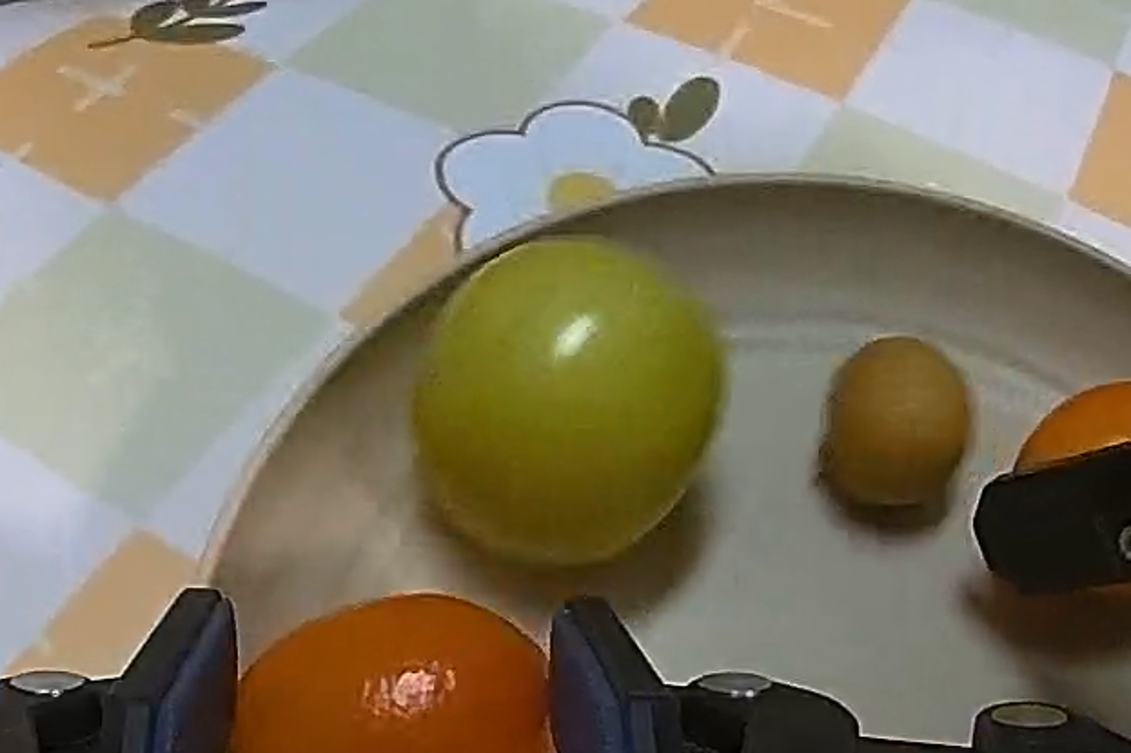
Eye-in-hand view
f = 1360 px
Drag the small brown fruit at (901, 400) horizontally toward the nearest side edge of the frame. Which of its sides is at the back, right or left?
left
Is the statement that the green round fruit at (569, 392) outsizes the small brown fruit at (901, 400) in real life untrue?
no
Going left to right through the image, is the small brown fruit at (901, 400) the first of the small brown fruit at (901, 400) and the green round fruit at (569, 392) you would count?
no
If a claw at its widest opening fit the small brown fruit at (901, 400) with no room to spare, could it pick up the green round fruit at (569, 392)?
no
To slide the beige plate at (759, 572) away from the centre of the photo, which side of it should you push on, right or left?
left
